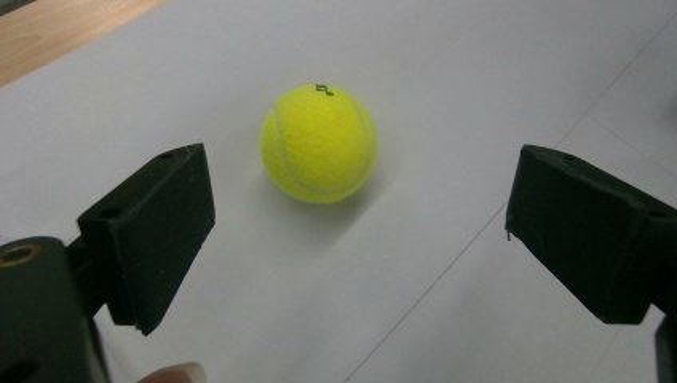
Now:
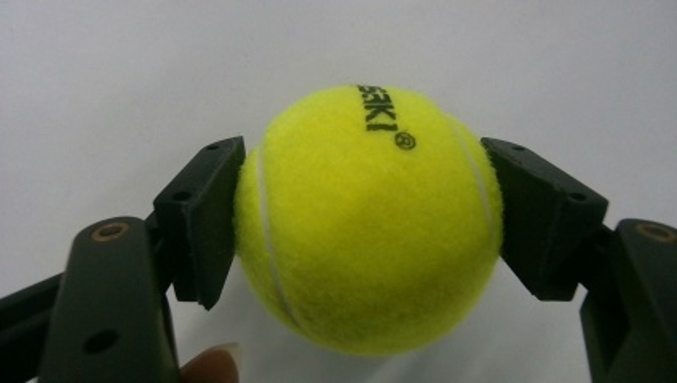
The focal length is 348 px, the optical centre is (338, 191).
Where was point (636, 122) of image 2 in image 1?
[472, 125]
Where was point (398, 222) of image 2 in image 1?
[321, 119]
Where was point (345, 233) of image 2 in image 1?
[302, 123]
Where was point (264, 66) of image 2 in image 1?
[269, 98]
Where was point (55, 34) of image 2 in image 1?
[158, 83]
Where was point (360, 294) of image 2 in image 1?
[307, 148]
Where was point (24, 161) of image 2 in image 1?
[136, 142]
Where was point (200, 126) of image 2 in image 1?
[233, 126]
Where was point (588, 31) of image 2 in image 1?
[444, 82]
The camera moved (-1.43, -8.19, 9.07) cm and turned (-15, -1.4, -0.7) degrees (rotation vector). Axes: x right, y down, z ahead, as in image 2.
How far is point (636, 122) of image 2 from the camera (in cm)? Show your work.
Same point in image 1: (472, 125)
Lens distortion: small
Corrected for the turn = (472, 125) rotated by (15, 1.4, 0.7) degrees = (496, 24)
Disparity in x = 496 - 636 = -140 px
Pixels from centre = 496 - 338 = 158 px
Depth = (focal length * move right - pixels from centre * move ahead) / disparity = (348 * (-1.43) - 158 * 9.07) / (-140) = (-497.64 - 1433.06) / (-140) = -1930.7 / (-140) = 13.8 cm
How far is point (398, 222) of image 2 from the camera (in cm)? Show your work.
Same point in image 1: (321, 119)
Lens distortion: small
Corrected for the turn = (321, 119) rotated by (15, 1.4, 0.7) degrees = (330, 16)
Disparity in y = 16 - 222 = -206 px
Pixels from centre = 16 - 191 = -175 px
Depth = (focal length * move down - pixels from centre * move ahead) / disparity = (348 * (-8.19) - (-175) * 9.07) / (-206) = (-2850.12 - (-1587.25)) / (-206) = -1262.87 / (-206) = 6.1 cm
